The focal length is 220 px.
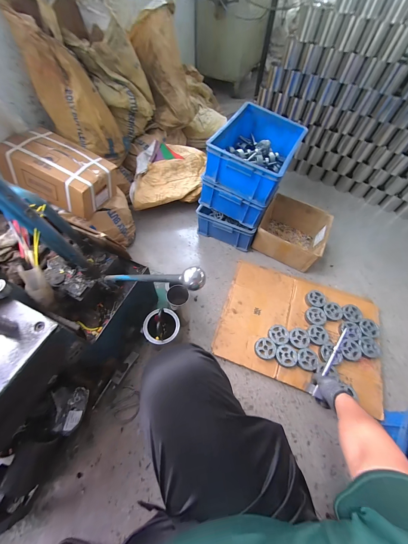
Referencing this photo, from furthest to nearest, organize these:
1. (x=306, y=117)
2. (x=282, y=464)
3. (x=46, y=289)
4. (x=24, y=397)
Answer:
(x=306, y=117) → (x=46, y=289) → (x=24, y=397) → (x=282, y=464)

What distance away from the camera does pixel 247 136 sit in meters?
1.077

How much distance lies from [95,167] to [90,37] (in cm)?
63.8

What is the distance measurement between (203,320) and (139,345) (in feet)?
0.904

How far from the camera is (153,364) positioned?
1.245 ft

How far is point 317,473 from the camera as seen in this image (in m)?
0.707

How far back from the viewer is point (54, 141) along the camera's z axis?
91.7 centimetres

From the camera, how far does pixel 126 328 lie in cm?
76.9

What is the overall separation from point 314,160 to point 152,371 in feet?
5.173

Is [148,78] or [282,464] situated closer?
[282,464]

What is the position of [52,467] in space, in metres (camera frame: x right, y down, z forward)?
(-0.455, 0.587, 0.666)

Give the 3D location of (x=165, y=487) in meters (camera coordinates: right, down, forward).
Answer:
(-0.063, 0.353, 0.364)

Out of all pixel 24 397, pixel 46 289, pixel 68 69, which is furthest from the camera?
pixel 68 69

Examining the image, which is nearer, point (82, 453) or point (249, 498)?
point (249, 498)

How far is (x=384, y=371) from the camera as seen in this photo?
0.862 metres

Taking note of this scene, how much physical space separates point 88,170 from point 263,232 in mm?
767

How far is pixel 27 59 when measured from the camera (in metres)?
0.807

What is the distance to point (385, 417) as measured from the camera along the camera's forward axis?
76.9cm

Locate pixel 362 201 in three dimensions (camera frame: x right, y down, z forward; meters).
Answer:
(1.018, -0.450, 1.421)

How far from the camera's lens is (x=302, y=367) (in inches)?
32.54

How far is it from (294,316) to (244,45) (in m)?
2.443

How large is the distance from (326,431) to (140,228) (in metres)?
1.179

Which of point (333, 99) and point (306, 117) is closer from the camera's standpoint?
point (333, 99)
